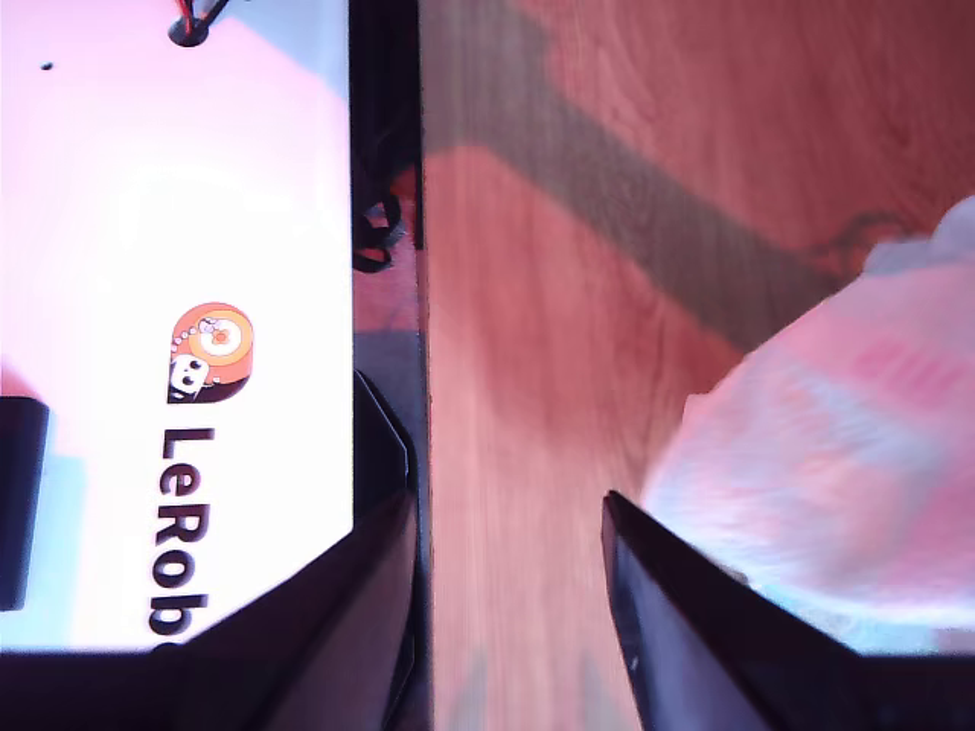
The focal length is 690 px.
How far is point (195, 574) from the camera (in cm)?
27.8
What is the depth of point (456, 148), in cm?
36.3
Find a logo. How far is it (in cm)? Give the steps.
Pixel: (210, 349)
Edges: (210, 303), (210, 402)
Span in pixels = 402 − 303 = 99 px
Actual span ≈ 4.7 cm
Depth = focal length × actual span ÷ span in pixels = 690 × 4.7 ÷ 99 = 32.8 cm
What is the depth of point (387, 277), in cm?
33.8
